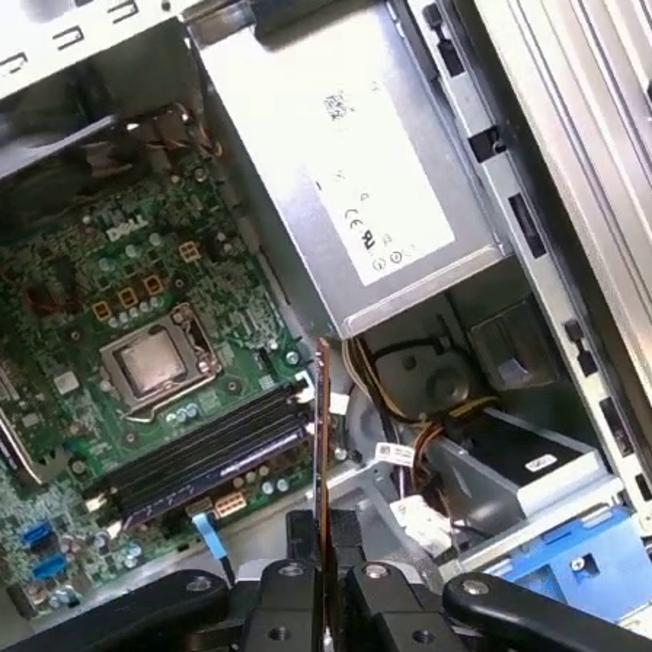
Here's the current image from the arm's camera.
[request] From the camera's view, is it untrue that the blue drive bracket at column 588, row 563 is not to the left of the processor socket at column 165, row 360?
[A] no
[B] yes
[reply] A
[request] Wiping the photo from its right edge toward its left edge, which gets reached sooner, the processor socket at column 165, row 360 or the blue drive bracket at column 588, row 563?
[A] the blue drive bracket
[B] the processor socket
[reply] A
